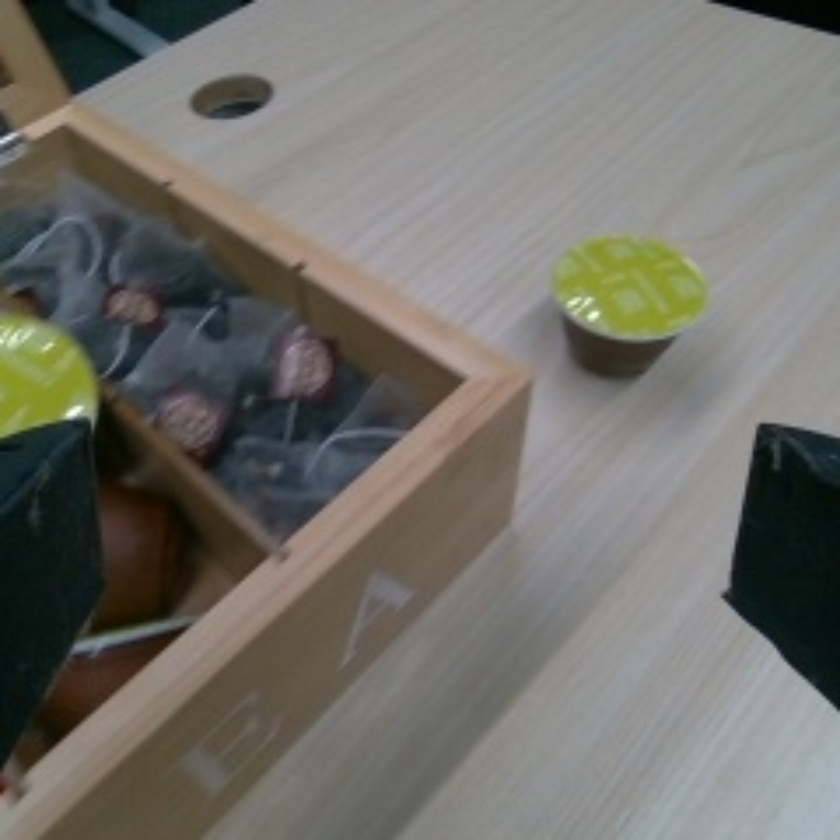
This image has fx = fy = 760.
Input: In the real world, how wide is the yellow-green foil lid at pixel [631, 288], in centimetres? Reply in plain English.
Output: Probably around 5.2 cm.
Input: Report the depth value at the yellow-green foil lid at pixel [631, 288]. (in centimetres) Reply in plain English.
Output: It's about 27.1 cm away.
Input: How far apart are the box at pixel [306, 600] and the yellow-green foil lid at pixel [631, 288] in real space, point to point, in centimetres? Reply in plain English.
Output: They're about 17.2 cm apart.
